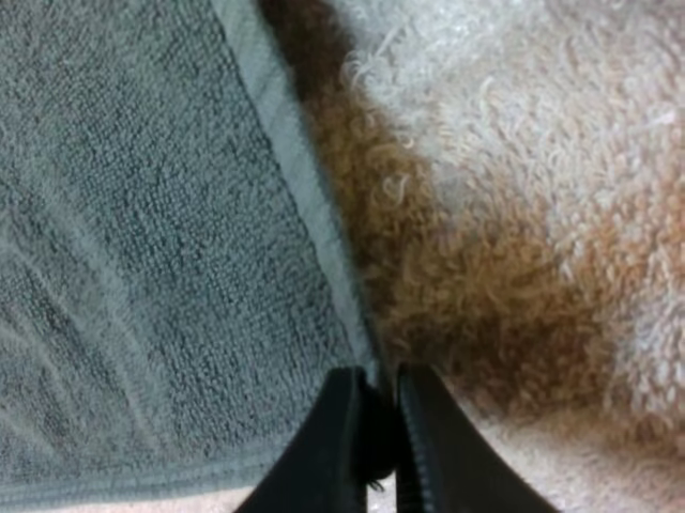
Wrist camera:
The picture puts pixel (x=11, y=208) at a depth of 16.2 centimetres.
In the real scene, pixel (x=259, y=434) and pixel (x=256, y=297) are separated by 3.3 centimetres, point to point.
The estimated distance from pixel (x=332, y=360) to pixel (x=655, y=153) is 7.0 centimetres.
